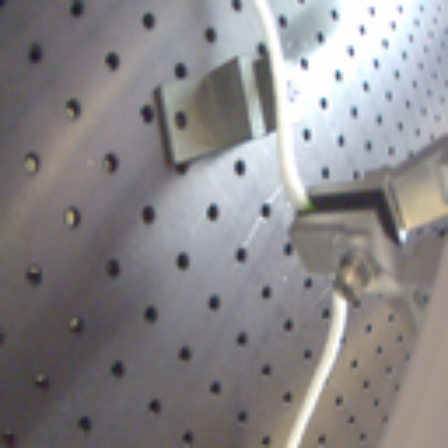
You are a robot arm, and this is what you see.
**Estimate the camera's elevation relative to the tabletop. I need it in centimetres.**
roughly 15.5 cm

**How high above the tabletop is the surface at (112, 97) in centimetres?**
roughly 0.0 cm

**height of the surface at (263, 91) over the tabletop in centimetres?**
roughly 1.9 cm

